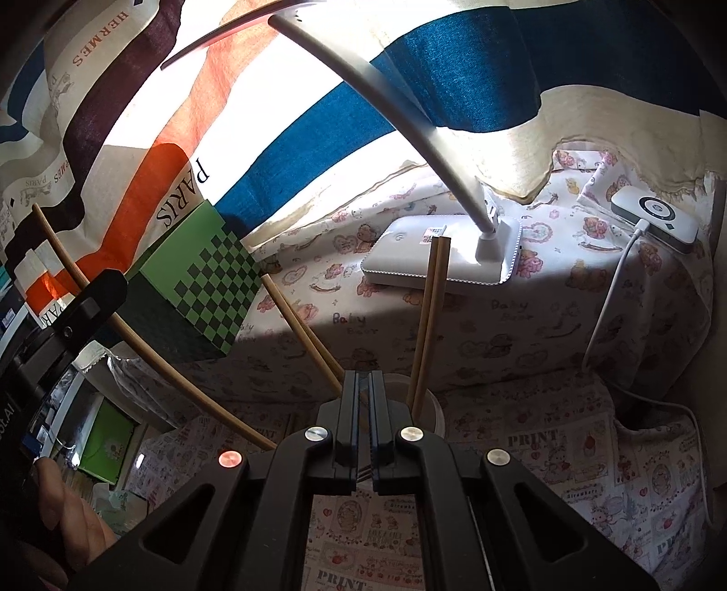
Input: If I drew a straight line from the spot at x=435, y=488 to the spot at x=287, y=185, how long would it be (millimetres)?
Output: 299
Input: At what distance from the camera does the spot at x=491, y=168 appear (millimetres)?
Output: 133
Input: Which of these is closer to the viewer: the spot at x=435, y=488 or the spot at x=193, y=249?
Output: spot at x=435, y=488
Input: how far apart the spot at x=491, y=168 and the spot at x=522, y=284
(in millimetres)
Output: 92
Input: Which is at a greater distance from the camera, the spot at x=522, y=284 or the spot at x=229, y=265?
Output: spot at x=229, y=265
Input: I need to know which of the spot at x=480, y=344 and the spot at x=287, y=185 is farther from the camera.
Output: spot at x=287, y=185
